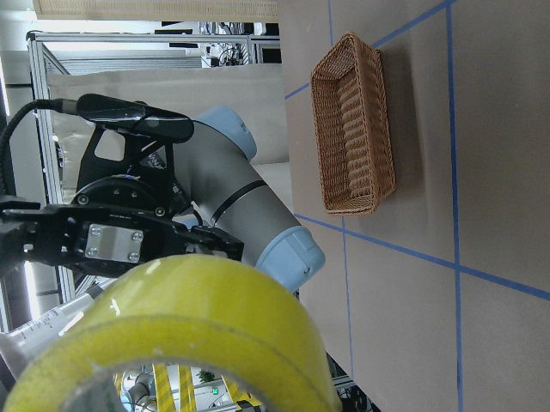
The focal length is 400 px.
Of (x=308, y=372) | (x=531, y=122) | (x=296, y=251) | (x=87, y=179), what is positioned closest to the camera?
(x=308, y=372)

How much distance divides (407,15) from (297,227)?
18.90 inches

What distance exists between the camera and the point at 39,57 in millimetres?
1622

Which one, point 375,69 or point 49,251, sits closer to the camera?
point 49,251

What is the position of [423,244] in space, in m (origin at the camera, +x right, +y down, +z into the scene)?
(0.260, 0.070, 0.697)

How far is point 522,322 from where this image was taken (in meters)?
0.511

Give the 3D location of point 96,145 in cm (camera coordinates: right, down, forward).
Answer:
(-14.1, -4.7, 31.3)

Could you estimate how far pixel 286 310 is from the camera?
5.49 inches

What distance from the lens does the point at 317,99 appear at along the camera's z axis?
93.7cm

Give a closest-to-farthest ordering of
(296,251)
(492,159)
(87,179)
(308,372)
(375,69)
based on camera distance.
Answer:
(308,372) → (87,179) → (296,251) → (492,159) → (375,69)

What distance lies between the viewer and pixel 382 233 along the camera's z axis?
824 millimetres

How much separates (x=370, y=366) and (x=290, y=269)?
67.0cm

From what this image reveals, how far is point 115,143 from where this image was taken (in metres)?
0.315

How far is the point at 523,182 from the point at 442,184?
14.9cm

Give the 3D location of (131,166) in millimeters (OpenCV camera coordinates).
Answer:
(-114, -30, 316)

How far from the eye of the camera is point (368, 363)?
3.115 feet

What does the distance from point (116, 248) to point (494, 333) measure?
20.98 inches

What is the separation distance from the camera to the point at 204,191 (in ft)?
1.327

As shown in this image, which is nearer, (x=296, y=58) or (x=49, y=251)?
(x=49, y=251)

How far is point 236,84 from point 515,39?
1.564 metres

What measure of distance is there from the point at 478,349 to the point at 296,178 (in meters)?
0.826

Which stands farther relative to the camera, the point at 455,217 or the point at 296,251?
the point at 455,217

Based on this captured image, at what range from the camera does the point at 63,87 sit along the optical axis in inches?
66.38
